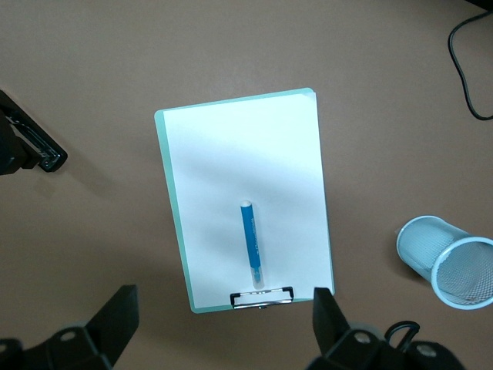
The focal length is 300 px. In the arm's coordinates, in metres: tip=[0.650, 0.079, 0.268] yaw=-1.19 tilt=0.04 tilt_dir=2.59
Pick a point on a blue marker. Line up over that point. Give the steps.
Blue marker: at (247, 211)
Spot straight below the gripper: (244, 203)
Gap right in the image: about 0.004 m
Gap up in the image: about -0.011 m
Image right, in the arm's axes = (cos(yaw), sin(yaw)) = (cos(-1.19), sin(-1.19)) = (0.372, -0.928)
Image up, in the arm's axes = (-sin(yaw), cos(yaw)) = (0.928, 0.372)
Move = gap right * image right + gap up * image up = 0.004 * (0.372, -0.928) + (-0.011) * (0.928, 0.372) = (-0.009, -0.008) m
Target = tip + move = (0.650, 0.079) + (-0.009, -0.008) = (0.641, 0.071) m
Distance to move = sqrt((-0.009)^2 + (-0.008)^2) = 0.012 m
Lined up before the move (within 0.02 m)? 0.012 < 0.02, so yes
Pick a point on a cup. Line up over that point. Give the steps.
Cup: at (452, 258)
Spot straight below the gripper: (244, 203)
Gap right in the image: about 0.294 m
Gap up in the image: about -0.081 m
Image right, in the arm's axes = (cos(yaw), sin(yaw)) = (cos(-1.19), sin(-1.19)) = (0.372, -0.928)
Image up, in the arm's axes = (-sin(yaw), cos(yaw)) = (0.928, 0.372)
Move = gap right * image right + gap up * image up = 0.294 * (0.372, -0.928) + (-0.081) * (0.928, 0.372) = (0.034, -0.303) m
Target = tip + move = (0.650, 0.079) + (0.034, -0.303) = (0.684, -0.224) m
Distance to move = sqrt(0.034^2 + (-0.303)^2) = 0.305 m
Lined up before the move (within 0.02 m)? 0.305 >= 0.02, so no
